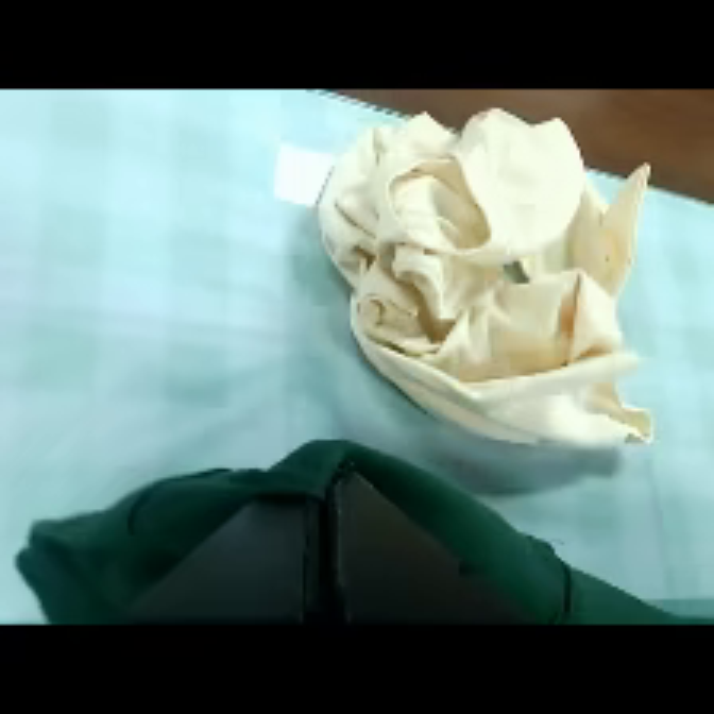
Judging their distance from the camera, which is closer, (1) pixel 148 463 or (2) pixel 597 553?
(1) pixel 148 463

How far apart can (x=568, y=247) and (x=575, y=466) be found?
0.545 feet

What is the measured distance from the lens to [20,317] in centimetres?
42.4

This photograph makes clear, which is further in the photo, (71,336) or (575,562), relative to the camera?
(575,562)

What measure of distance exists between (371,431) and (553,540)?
0.520 ft

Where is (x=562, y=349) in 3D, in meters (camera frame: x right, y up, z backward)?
(0.150, 0.013, -0.499)

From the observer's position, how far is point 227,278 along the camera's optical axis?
19.33 inches

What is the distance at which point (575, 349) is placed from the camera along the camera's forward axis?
0.488m

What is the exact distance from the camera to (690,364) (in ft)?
2.216

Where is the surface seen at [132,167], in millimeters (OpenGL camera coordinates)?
(-127, 128, -486)

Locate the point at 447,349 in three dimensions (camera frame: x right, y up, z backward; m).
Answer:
(0.072, 0.013, -0.478)

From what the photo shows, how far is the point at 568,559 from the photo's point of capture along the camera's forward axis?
1.784 ft

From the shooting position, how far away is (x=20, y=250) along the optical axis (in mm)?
436

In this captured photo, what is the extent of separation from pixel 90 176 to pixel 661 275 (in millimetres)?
501

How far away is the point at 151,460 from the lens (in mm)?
430

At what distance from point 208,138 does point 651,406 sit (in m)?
0.413

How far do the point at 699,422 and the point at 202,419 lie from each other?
44.2cm

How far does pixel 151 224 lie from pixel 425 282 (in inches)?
6.89

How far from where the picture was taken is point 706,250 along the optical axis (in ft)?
2.427

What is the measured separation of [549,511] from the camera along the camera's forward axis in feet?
1.805
